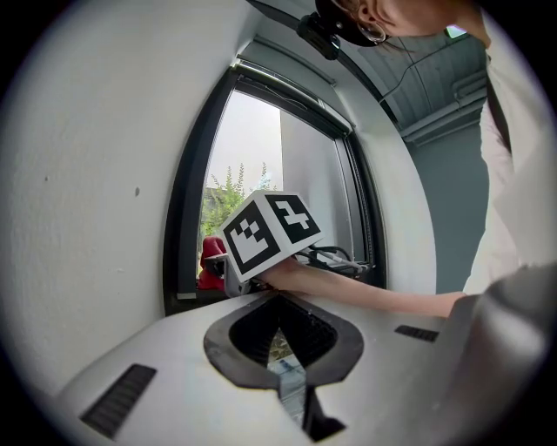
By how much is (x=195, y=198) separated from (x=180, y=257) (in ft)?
0.35

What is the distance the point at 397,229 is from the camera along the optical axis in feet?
1.56

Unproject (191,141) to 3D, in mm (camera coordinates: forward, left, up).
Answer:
(200, 163, 156)

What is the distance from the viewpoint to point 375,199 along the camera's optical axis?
1.817ft

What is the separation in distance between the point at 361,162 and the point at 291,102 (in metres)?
0.48

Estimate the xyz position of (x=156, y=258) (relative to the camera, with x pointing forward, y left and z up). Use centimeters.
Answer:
(12.6, 14.9, -4.3)

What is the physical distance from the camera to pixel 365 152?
616 mm

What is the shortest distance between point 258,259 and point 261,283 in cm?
5.6

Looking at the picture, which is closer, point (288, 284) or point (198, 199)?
point (288, 284)

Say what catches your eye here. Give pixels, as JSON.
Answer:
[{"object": "bare forearm", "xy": [383, 300]}]

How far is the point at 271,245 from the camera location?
0.10m

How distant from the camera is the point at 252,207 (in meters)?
0.11

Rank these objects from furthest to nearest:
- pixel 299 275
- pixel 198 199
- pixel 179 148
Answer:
pixel 198 199, pixel 179 148, pixel 299 275

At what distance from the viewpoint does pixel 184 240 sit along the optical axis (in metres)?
0.19

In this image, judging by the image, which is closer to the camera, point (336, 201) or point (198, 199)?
point (198, 199)

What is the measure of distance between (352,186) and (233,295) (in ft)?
2.32

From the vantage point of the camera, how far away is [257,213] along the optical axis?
10.9 centimetres

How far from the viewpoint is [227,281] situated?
5.18 inches
